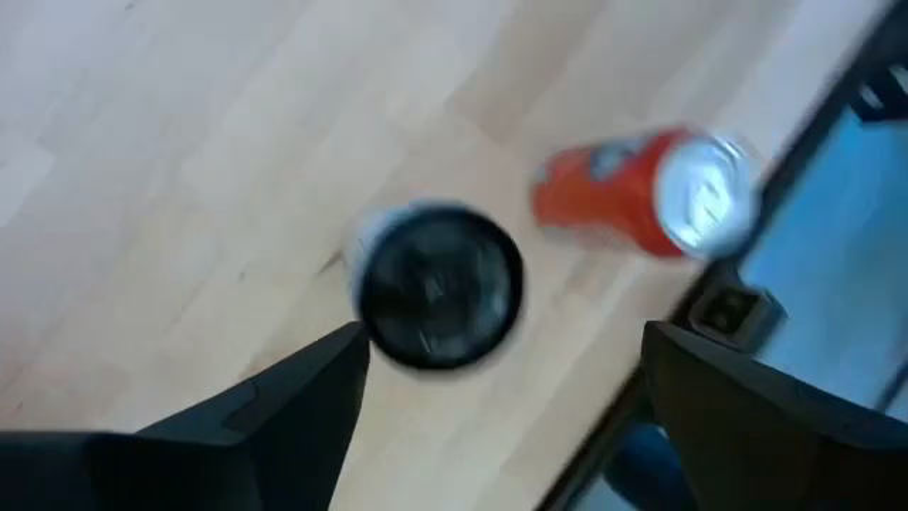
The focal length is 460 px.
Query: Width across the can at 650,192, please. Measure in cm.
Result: 5.4 centimeters
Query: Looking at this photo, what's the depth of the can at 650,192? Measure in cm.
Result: 20.3 centimeters
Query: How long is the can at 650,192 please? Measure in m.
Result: 0.129 meters
